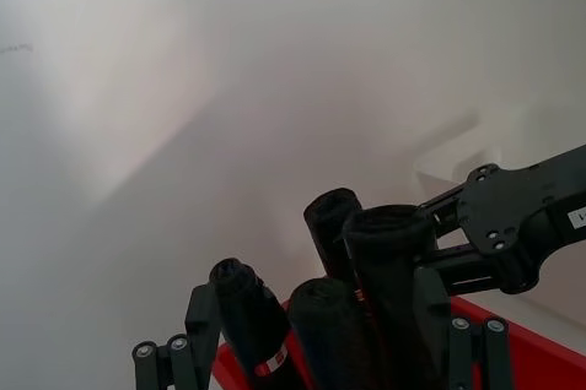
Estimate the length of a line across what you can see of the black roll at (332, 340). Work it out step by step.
True size ≈ 3.7 cm
Edges: (303, 350), (367, 329)
Size in the image = √((367 - 303)² + (350 - 329)²) = 67 px
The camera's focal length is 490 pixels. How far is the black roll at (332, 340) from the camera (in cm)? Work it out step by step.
Distance = focal length × true size / size in the image = 490 × 3.7 / 67 = 27.1 cm
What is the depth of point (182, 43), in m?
0.458
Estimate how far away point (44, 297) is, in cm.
42.4
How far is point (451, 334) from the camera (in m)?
0.152
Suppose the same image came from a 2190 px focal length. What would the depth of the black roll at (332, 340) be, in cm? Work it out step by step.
Distance = focal length × true size / size in the image = 2190 × 3.7 / 67 = 120.9 cm
